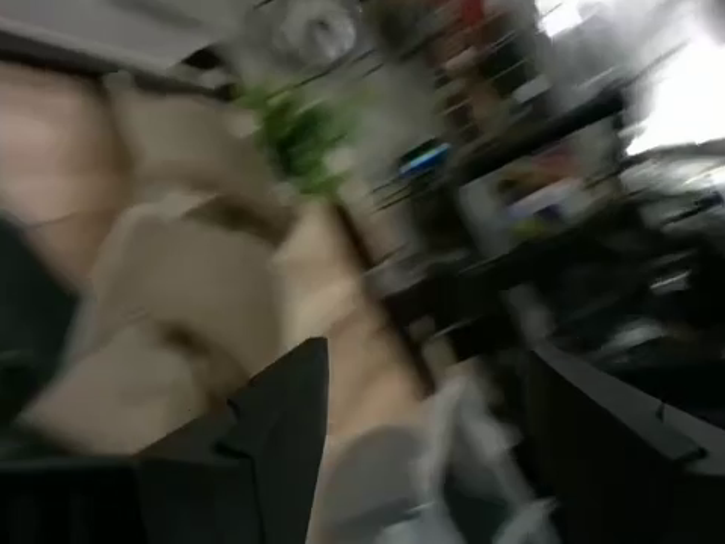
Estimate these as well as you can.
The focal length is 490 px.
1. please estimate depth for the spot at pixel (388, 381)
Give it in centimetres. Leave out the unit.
53.8
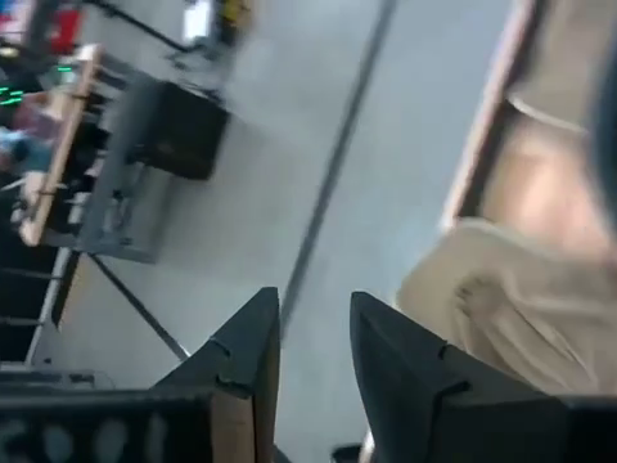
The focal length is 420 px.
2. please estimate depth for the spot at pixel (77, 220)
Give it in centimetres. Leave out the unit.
275.2
